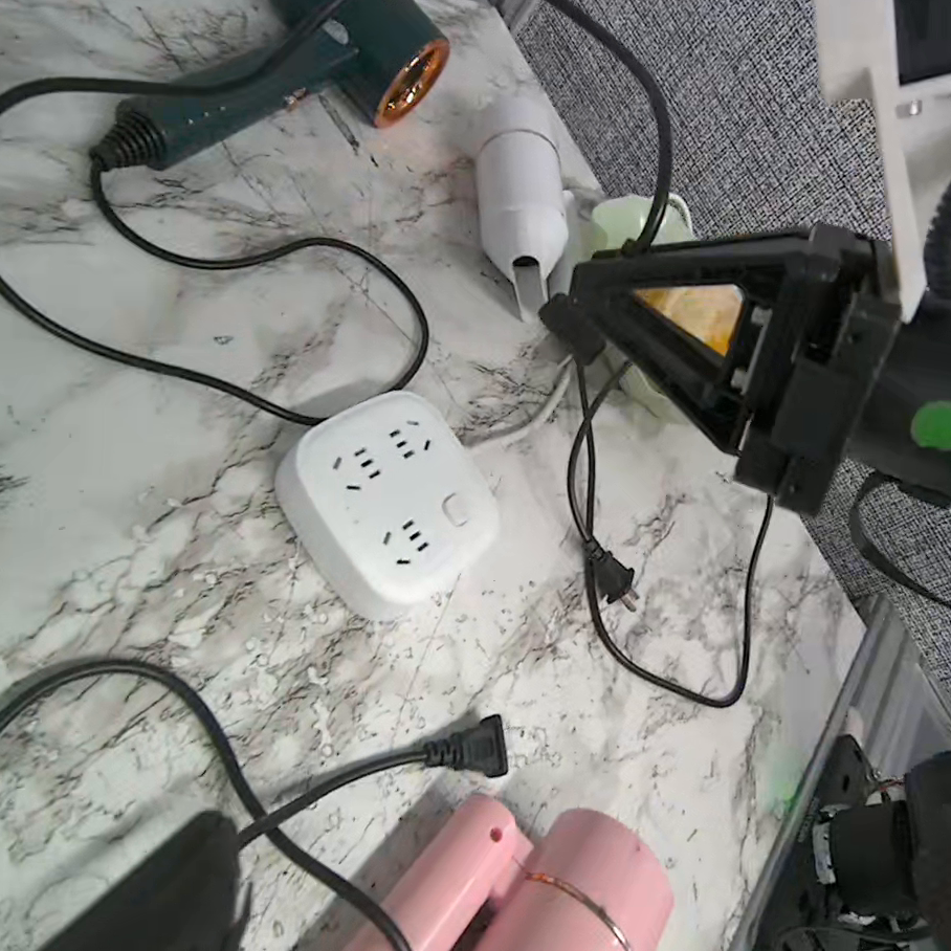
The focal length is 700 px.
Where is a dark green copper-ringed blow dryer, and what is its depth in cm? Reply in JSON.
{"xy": [377, 51], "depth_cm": 45.7}
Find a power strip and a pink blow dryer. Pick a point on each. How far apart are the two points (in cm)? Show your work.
Power strip: pixel (384, 496), depth ≈ 34.7 cm
Pink blow dryer: pixel (580, 893), depth ≈ 29.5 cm
Difference across the image ≈ 17.9 cm
Depth difference = 34.7 - 29.5 = 5.2 cm
Total distance = sqrt(difference across the image^2 + depth difference^2) = sqrt(17.9^2 + 5.2^2) = 18.6 cm
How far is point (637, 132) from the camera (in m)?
0.736
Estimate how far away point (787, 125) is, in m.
0.660
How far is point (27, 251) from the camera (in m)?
0.311
